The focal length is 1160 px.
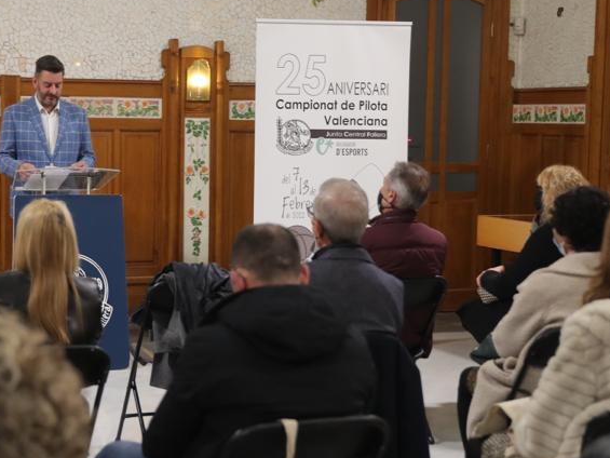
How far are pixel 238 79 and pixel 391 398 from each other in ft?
17.4

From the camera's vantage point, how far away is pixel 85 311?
146 inches

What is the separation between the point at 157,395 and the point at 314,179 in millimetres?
1906

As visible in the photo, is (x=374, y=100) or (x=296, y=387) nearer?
(x=296, y=387)

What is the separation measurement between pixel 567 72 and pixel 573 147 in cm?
55

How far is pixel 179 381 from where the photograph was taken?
99.7 inches

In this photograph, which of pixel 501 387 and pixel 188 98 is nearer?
pixel 501 387

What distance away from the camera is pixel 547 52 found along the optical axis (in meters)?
8.77

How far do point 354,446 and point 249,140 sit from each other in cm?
589

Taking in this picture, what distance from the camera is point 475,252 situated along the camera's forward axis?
9.00 m

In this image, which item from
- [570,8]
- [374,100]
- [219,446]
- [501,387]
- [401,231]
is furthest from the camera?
[570,8]

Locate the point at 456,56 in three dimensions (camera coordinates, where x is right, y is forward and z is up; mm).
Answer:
(1120, 8813, 1282)

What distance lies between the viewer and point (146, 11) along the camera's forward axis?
7981mm

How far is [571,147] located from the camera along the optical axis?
28.1 feet

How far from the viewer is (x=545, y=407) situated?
2716 millimetres

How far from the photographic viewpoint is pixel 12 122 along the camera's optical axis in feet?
21.6

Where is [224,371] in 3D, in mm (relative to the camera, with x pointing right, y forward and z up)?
(-175, 2513, -308)

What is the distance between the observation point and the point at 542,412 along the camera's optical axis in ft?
8.92

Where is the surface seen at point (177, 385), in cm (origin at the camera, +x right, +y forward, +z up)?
(-28, 254, -34)

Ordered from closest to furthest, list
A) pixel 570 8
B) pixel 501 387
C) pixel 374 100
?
pixel 501 387, pixel 374 100, pixel 570 8

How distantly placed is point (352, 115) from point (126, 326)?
211cm

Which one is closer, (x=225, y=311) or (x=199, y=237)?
(x=225, y=311)

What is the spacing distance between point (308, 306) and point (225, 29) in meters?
5.87
